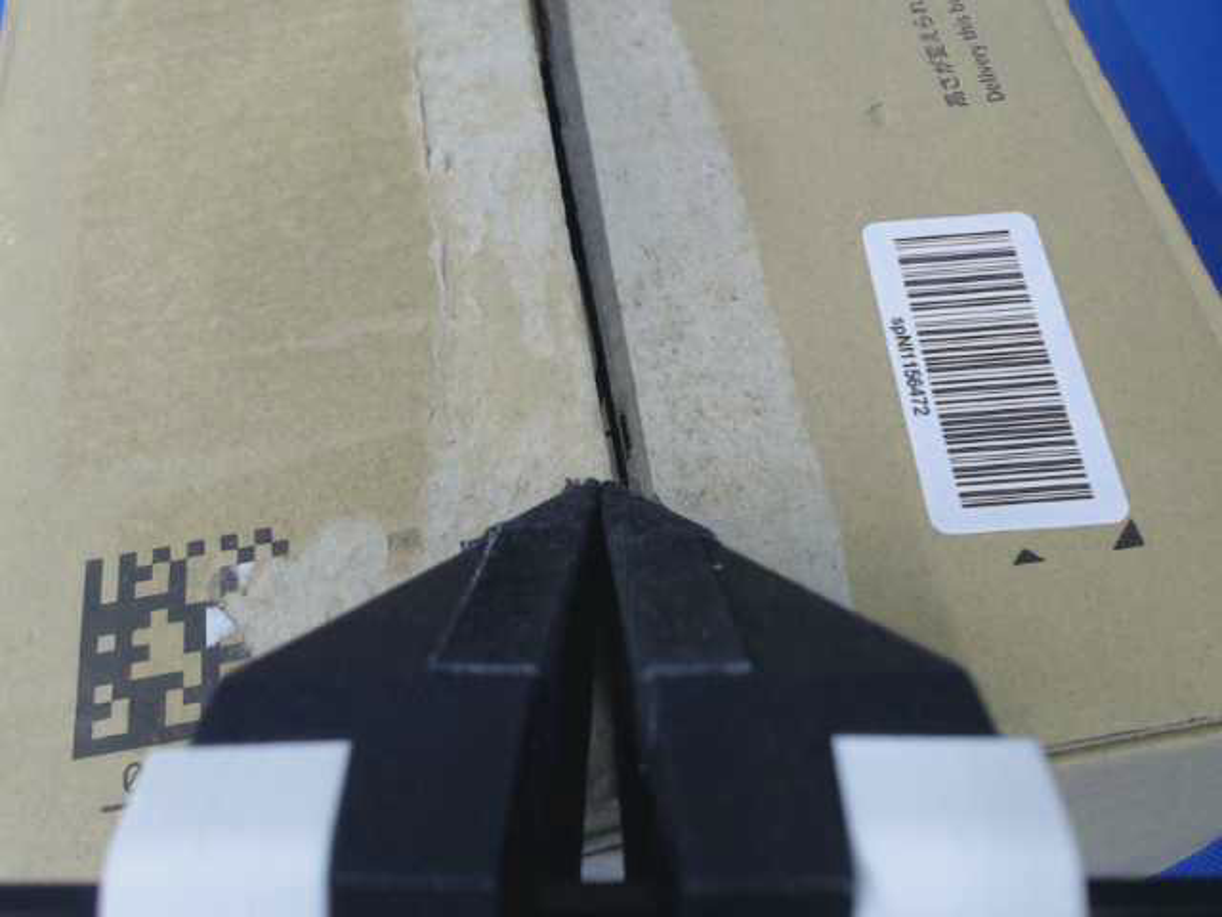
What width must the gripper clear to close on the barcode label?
Maybe 2.7 centimetres.

